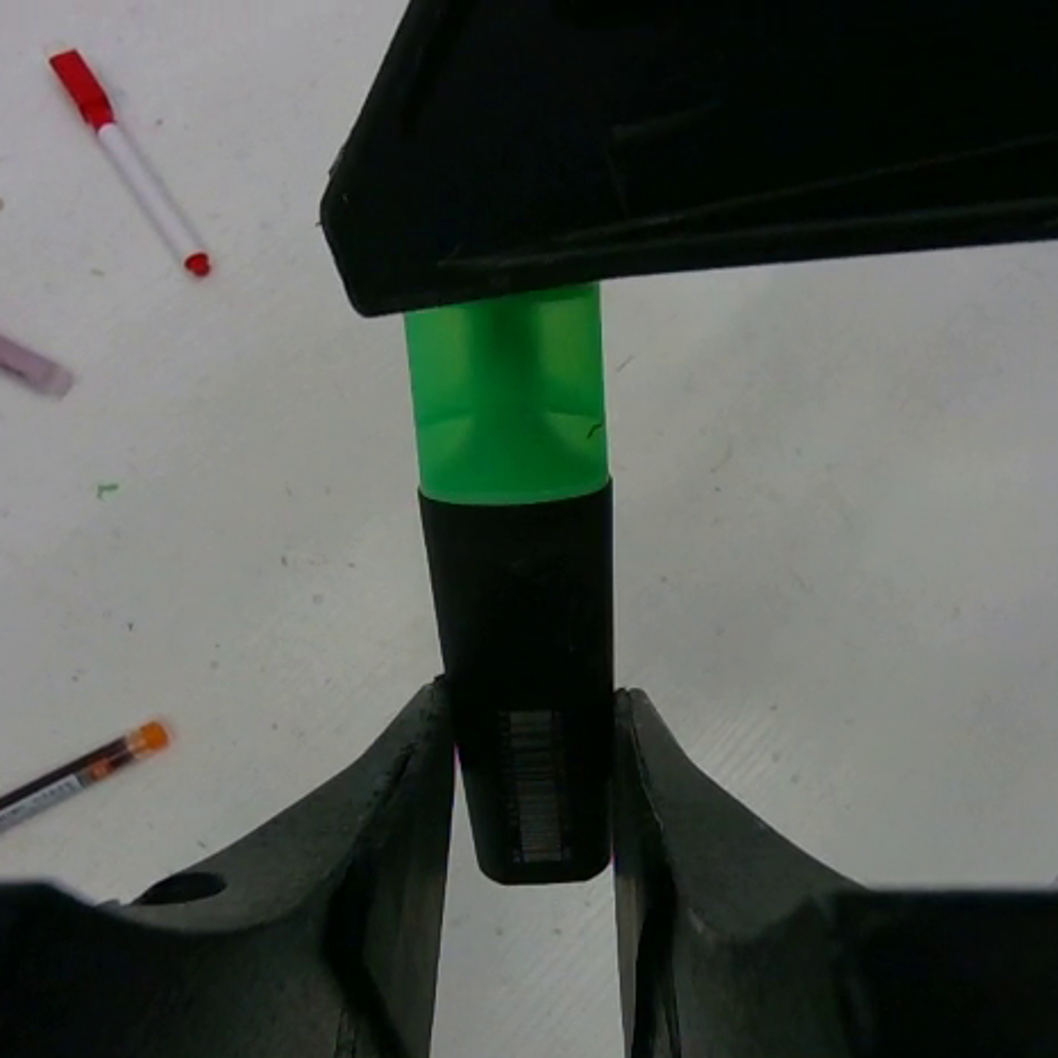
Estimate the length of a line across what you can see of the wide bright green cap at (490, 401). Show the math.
Physical size ≈ 2.5 cm
Endpoints: (414, 408), (602, 391)
Size in pixels = √((602 − 414)² + (408 − 391)²) = 189 px
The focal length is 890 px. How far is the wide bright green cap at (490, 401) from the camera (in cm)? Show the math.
Distance = focal length × physical size ÷ size in pixels = 890 × 2.5 ÷ 189 = 11.8 cm
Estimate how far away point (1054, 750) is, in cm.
37.2
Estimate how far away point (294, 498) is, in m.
0.334
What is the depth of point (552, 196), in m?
0.082
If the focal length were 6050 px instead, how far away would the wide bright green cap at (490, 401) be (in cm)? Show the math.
Distance = focal length × physical size ÷ size in pixels = 6050 × 2.5 ÷ 189 = 80.0 cm
